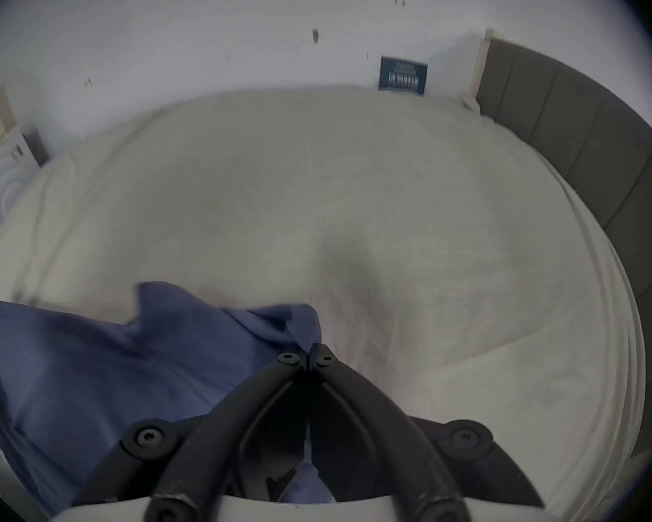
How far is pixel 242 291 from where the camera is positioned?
0.191 meters

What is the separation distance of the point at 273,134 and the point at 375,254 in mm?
286

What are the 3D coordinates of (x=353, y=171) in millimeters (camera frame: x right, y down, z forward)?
(38, -119, 285)

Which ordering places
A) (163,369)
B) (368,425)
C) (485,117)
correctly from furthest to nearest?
1. (485,117)
2. (163,369)
3. (368,425)

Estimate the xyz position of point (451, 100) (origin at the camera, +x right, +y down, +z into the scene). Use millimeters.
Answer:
(461, -557, 597)

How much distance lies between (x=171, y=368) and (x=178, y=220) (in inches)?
6.90

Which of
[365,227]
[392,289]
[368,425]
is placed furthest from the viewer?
[365,227]

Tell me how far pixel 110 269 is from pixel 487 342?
410 millimetres

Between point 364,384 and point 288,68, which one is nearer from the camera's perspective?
point 364,384

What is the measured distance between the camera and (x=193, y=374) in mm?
135

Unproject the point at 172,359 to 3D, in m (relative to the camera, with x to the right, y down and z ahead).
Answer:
(-0.114, 0.077, 0.136)

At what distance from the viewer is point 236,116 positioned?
413 millimetres

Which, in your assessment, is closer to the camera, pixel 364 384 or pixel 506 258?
pixel 364 384

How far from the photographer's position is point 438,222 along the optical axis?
239mm

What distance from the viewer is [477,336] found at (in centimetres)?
17.1

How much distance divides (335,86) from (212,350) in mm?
786

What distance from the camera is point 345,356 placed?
0.546 ft

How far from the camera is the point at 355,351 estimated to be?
16.9 centimetres

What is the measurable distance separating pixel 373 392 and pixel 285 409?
1.32 inches

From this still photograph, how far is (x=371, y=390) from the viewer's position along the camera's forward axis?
2.81 inches

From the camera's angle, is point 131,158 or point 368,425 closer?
point 368,425

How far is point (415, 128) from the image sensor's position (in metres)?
0.381

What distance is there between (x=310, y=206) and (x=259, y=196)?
0.064m
